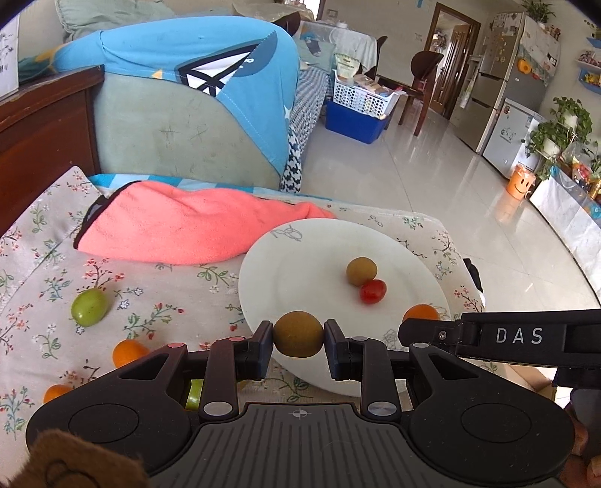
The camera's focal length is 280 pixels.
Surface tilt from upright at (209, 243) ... 58°
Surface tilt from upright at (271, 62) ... 3°
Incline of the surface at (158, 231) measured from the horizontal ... 14°
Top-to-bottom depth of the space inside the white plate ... 0.013 metres
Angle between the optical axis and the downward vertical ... 52°
